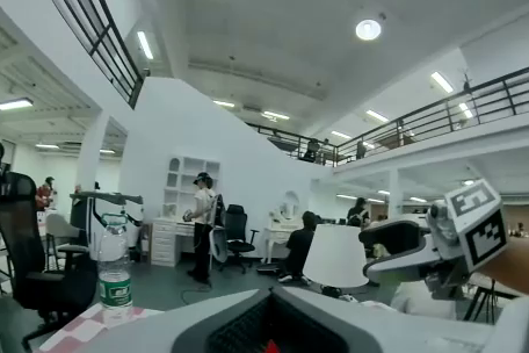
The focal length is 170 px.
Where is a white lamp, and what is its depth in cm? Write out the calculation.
Position in the image: (337, 259)
Edges: (335, 225), (335, 287)
Apparent size = 287 - 225 = 62 px
Physical size ≈ 18.0 cm
Depth = focal length × physical size / apparent size = 170 × 18.0 / 62 = 49.4 cm
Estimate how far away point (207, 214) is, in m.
2.224
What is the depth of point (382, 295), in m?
2.264
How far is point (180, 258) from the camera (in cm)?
295.9
